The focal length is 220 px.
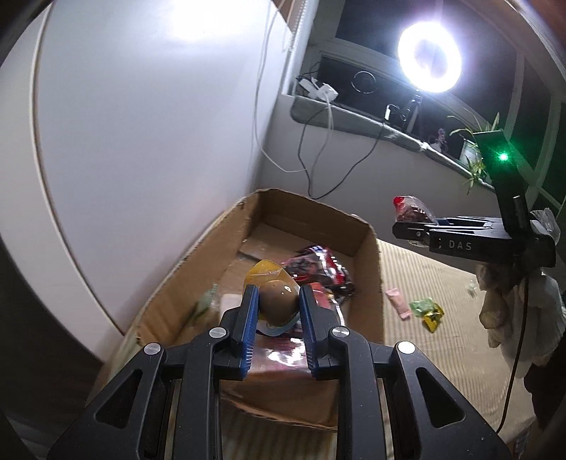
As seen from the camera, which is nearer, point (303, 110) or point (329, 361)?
point (329, 361)

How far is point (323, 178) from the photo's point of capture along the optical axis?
66.7 cm

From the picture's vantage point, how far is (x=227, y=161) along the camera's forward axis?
0.375 meters

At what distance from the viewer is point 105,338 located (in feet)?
0.428

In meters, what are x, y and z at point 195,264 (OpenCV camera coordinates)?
(-0.075, 0.026, 0.184)

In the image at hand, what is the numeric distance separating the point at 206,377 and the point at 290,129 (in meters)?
0.654

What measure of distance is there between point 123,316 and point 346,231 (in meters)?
0.303

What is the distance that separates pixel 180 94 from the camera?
16.5 centimetres

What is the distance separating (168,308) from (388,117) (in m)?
0.728

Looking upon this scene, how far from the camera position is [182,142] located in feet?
0.684

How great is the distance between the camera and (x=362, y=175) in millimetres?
636

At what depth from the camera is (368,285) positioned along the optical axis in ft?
0.733

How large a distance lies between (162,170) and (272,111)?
0.485 metres

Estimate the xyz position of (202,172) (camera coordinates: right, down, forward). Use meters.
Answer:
(-0.108, -0.090, 0.288)

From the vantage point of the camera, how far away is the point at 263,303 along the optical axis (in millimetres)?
120

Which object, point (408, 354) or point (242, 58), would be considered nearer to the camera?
point (408, 354)
